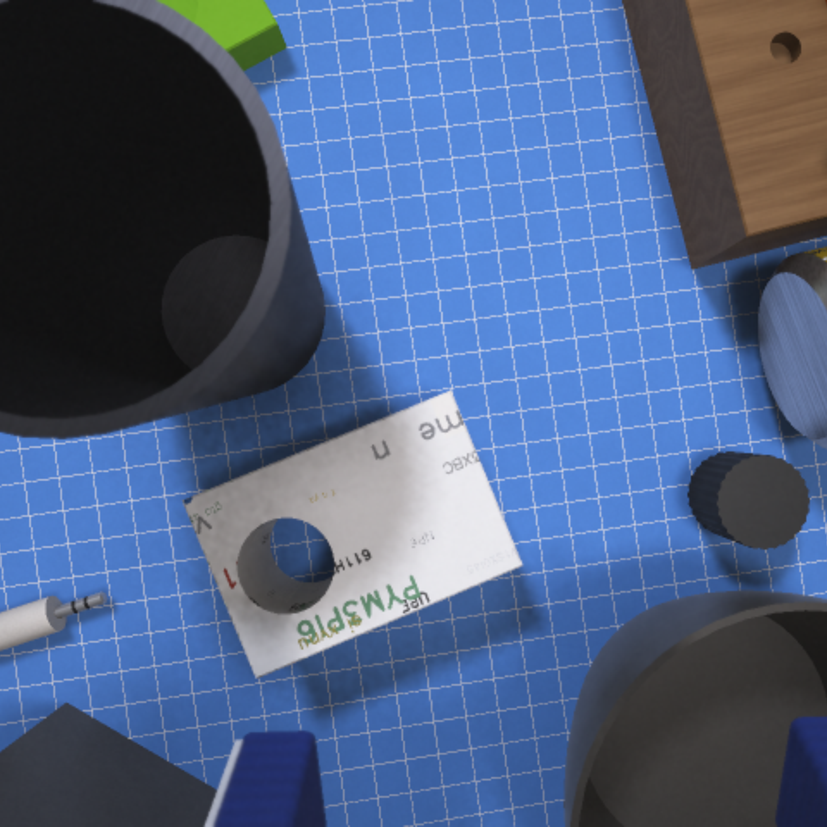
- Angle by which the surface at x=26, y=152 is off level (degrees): 84
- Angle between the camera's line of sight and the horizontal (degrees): 88
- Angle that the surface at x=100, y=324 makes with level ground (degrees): 84
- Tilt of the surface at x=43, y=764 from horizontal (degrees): 90
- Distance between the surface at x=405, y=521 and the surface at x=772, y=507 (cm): 10
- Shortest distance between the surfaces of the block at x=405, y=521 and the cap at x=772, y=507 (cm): 5
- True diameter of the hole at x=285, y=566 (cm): 2
